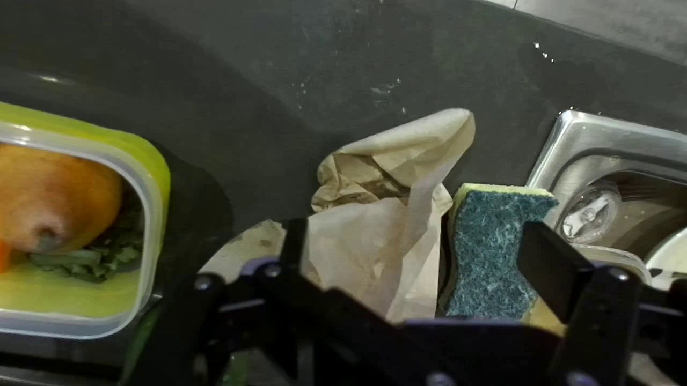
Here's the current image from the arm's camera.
measured depth of the spot at (180, 338) (mm) ... 87
far object the green-yellow sponge at pixel (490, 252) vs the spot at (68, 217) ... green-yellow sponge at pixel (490, 252)
the spot at (512, 80) camera distance (mm) ... 273
the spot at (148, 252) depth (from camera) (mm) ... 212
est. distance the green-yellow sponge at pixel (490, 252) to the spot at (180, 338) (mm) ... 263
range the spot at (148, 252) to the spot at (257, 185) (mm) ... 88
the spot at (501, 73) depth (from camera) (mm) ... 270
